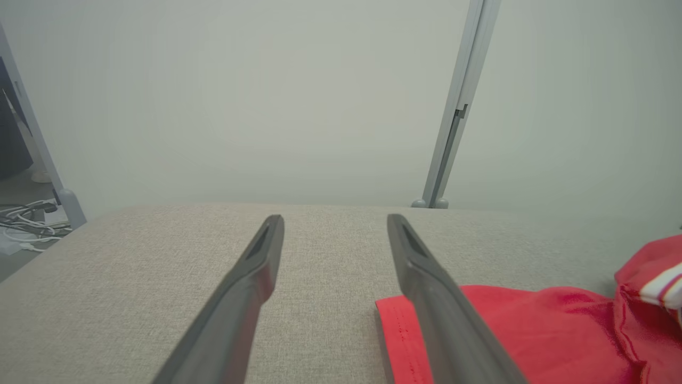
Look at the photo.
What's the distance from my viewpoint to pixel (156, 266) (mm)? Answer in JSON. Answer: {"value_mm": 269}
What's the distance from my viewpoint to pixel (173, 268) (mm)? Answer in JSON. Answer: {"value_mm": 266}
What's the distance from my viewpoint to pixel (611, 162) (mm)? Answer in JSON. Answer: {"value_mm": 738}
What's the distance from my viewpoint to pixel (513, 176) (mm)? Answer in JSON. Answer: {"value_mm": 743}
What's the distance from my viewpoint to pixel (550, 264) (mm)? Answer in JSON. Answer: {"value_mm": 309}
What's the distance from my viewpoint to pixel (202, 324) (mm)? Answer in JSON. Answer: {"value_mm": 60}
